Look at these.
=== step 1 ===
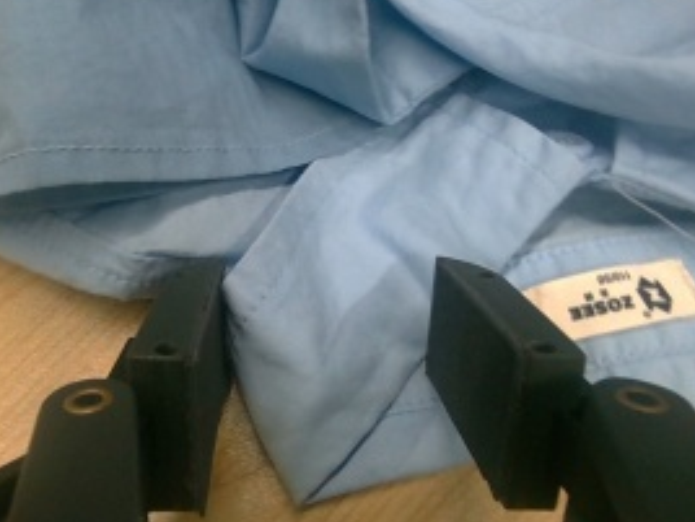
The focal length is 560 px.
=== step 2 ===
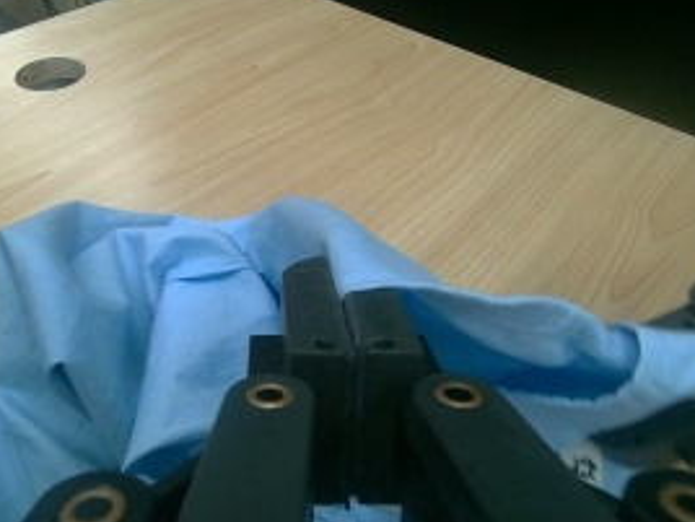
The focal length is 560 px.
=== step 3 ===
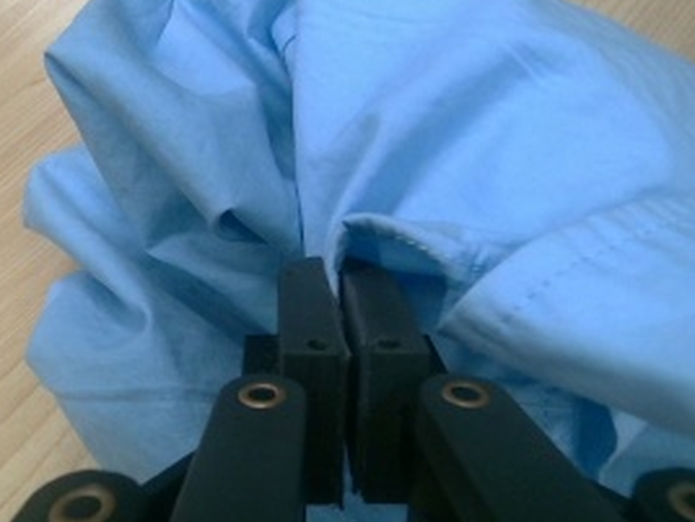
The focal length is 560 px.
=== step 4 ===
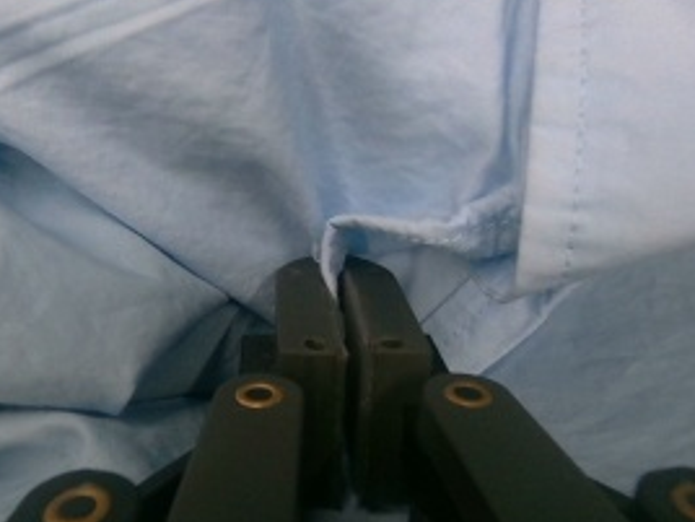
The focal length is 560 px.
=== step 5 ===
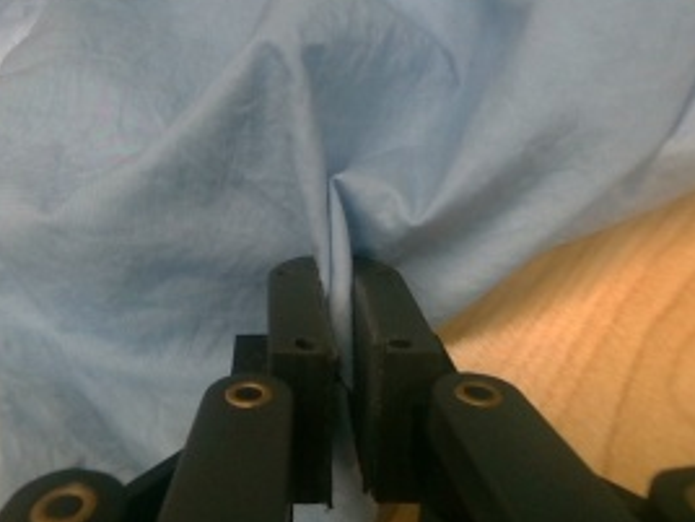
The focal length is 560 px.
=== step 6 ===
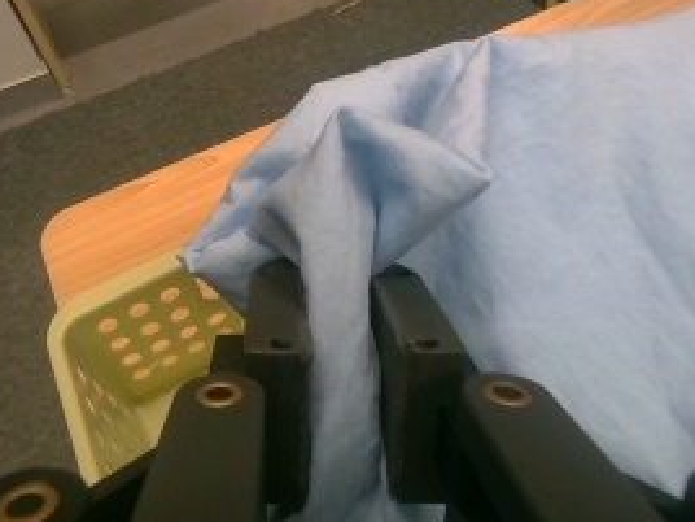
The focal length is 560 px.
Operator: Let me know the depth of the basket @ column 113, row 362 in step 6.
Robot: around 9.7 in
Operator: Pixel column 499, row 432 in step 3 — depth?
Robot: around 2.6 in
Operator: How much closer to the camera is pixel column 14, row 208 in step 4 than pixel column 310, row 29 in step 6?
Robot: 53.5 in
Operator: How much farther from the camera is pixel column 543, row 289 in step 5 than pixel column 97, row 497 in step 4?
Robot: 2.3 in
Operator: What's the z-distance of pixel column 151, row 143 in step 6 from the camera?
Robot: around 48.3 in
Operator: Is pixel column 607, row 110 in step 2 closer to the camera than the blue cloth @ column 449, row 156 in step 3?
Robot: no
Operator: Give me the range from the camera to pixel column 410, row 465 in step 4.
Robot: around 3.1 in
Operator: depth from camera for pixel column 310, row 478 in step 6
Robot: around 3.2 in
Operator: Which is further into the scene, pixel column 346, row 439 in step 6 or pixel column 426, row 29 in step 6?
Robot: pixel column 426, row 29 in step 6
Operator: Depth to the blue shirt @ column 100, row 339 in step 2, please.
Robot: around 5.9 in
